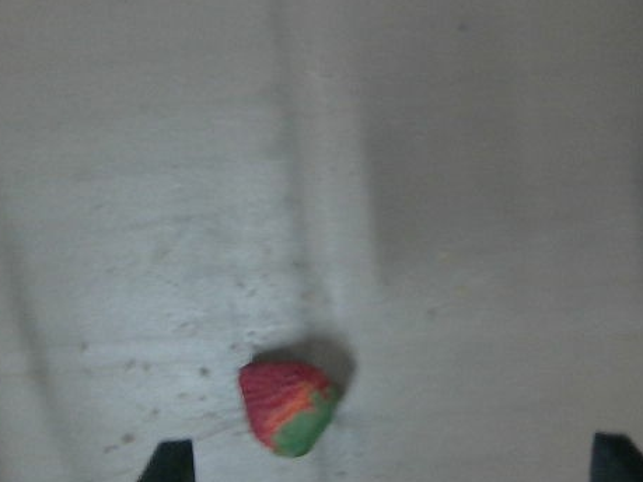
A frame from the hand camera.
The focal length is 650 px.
- depth reading for the spot at column 341, row 404: 24.1 cm
- depth reading for the spot at column 513, row 236: 22.2 cm
- depth reading for the spot at column 362, row 429: 24.2 cm
- depth reading for the spot at column 432, row 13: 21.1 cm
- depth reading for the spot at column 24, row 135: 23.6 cm
